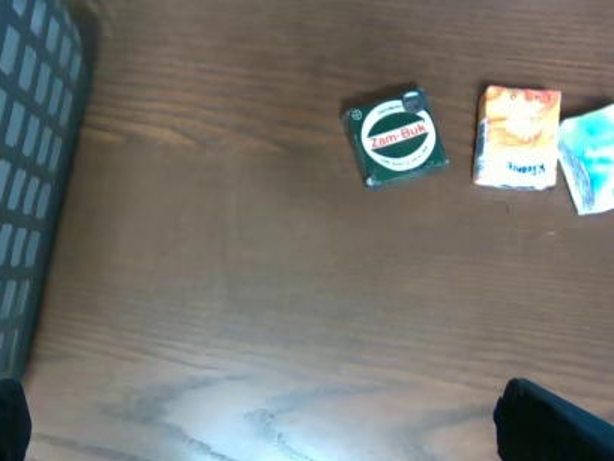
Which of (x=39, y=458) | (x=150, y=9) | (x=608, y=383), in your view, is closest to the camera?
(x=39, y=458)

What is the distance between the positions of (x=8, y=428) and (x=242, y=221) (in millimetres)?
311

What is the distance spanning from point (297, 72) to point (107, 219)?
0.661ft

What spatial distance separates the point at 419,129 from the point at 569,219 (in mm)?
141

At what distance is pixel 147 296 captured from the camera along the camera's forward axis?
38.3 cm

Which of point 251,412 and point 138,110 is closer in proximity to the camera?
point 251,412

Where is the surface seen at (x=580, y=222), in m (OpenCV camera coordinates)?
(0.213, -0.006, 0.404)

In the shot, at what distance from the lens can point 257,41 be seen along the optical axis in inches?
16.34

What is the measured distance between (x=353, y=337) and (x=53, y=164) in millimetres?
263

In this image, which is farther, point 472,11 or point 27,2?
point 472,11

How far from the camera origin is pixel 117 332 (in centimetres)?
37.8

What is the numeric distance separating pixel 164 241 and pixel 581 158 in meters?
0.323

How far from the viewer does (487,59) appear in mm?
420

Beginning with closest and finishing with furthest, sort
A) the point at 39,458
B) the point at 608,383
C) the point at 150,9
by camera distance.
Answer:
the point at 39,458 → the point at 608,383 → the point at 150,9

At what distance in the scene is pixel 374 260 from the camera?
15.51 inches

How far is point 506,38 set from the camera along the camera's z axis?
1.388 feet

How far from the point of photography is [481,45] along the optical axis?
421mm

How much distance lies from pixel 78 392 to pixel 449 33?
424mm

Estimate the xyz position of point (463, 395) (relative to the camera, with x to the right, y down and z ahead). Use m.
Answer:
(0.118, 0.126, 0.383)

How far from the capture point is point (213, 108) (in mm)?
405

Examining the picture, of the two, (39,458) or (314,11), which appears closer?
(39,458)

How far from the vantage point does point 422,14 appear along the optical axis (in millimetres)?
424

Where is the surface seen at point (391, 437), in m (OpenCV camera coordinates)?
(0.063, 0.158, 0.376)
